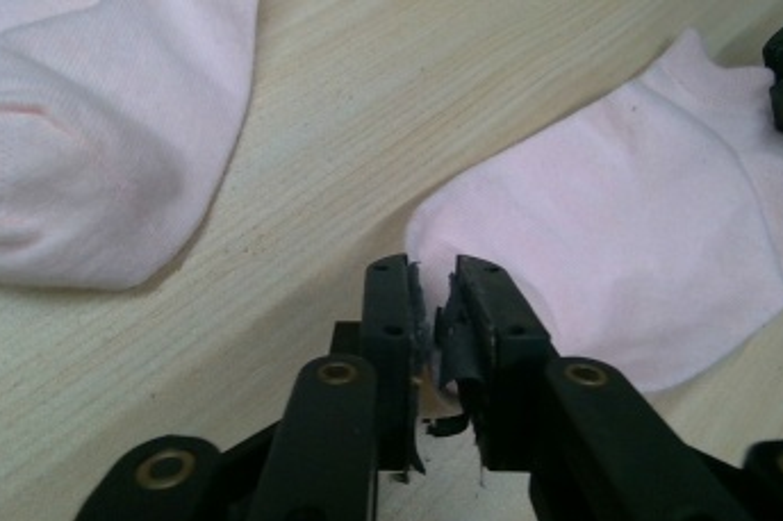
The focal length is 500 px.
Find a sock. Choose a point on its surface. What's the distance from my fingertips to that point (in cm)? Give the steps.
Where the fingertips would meet: at (431, 306), depth ≈ 11.4 cm
Sock: at (615, 210), depth ≈ 13.3 cm
Forward = object depth - fingertip depth = 13.3 - 11.4 = 1.9 cm
Right of the fingertips ≈ 5.2 cm
Down from the fingertips ≈ -2.5 cm
Distance = sqrt(forward^2 + right^2 + down^2) = sqrt(1.9^2 + 5.2^2 + (-2.5)^2) = 6.1 cm
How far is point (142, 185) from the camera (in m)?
0.11
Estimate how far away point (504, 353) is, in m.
0.07
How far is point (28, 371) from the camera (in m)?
0.10
